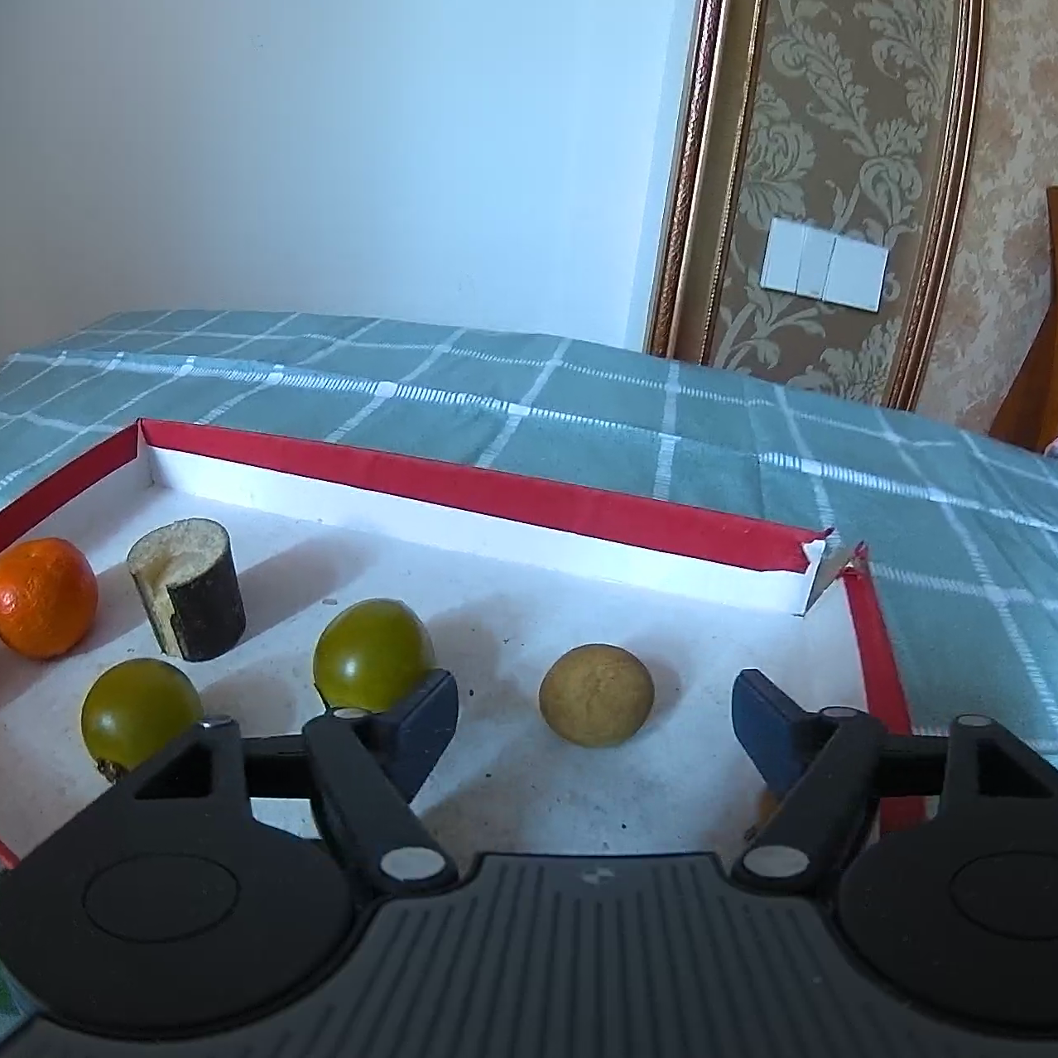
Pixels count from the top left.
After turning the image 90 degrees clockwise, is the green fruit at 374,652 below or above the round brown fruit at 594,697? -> above
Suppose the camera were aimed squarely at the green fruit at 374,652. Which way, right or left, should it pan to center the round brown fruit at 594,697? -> right
